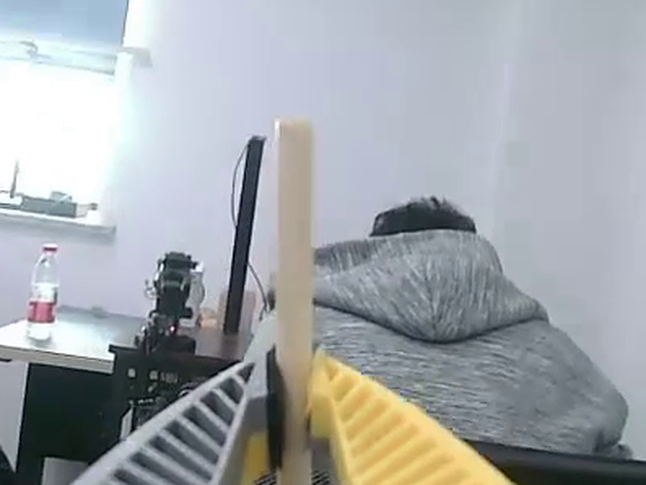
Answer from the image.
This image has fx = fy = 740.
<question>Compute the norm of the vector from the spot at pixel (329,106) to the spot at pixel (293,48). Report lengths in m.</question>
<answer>I get 0.187 meters.</answer>
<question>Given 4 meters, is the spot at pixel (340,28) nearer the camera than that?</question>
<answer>yes</answer>
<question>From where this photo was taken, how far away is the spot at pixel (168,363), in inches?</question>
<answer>Roughly 49.6 inches from the viewpoint.</answer>
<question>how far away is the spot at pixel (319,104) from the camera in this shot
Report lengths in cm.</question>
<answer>I'd estimate 205.3 centimeters.</answer>
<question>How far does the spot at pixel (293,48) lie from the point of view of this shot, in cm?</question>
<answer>The depth is 203.5 centimeters.</answer>
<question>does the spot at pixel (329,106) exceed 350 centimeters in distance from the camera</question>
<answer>no</answer>
